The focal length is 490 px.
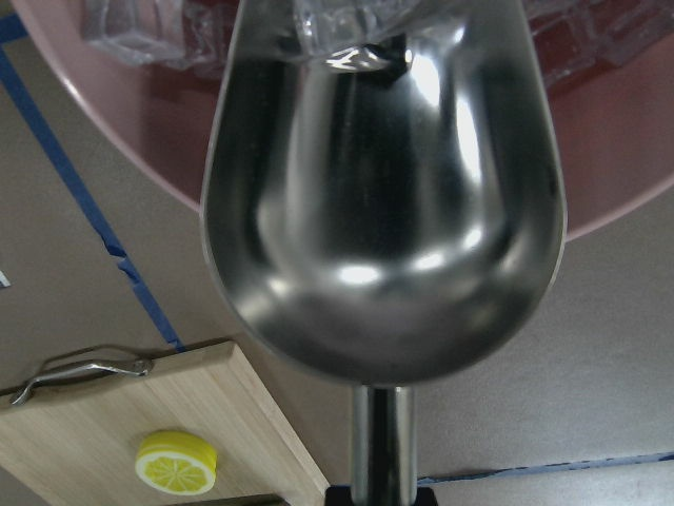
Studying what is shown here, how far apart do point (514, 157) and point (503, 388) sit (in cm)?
24.5

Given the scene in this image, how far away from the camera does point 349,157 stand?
0.14m

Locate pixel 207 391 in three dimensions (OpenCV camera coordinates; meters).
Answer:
(-0.089, 0.096, 0.332)

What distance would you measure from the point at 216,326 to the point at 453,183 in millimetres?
225

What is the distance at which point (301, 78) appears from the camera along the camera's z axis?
140 millimetres

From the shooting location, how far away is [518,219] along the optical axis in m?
0.14

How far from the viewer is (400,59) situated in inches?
5.49

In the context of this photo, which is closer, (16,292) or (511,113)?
(511,113)

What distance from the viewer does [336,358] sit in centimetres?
12.6

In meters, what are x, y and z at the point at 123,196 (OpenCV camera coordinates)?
(-0.117, -0.030, 0.265)

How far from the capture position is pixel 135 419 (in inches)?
13.90

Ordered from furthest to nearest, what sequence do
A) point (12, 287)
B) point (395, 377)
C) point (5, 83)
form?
1. point (12, 287)
2. point (5, 83)
3. point (395, 377)

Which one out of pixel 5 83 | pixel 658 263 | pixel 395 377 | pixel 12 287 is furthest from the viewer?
pixel 12 287

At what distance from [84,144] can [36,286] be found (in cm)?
11.3

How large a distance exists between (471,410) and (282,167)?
0.28m

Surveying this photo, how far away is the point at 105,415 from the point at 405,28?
338mm

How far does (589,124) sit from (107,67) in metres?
0.15

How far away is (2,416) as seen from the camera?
359 mm

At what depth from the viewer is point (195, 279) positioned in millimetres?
296

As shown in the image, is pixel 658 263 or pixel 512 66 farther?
pixel 658 263

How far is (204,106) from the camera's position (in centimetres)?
16.6

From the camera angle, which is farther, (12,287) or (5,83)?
(12,287)

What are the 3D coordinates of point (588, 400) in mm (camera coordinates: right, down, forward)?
(176, 105, 342)
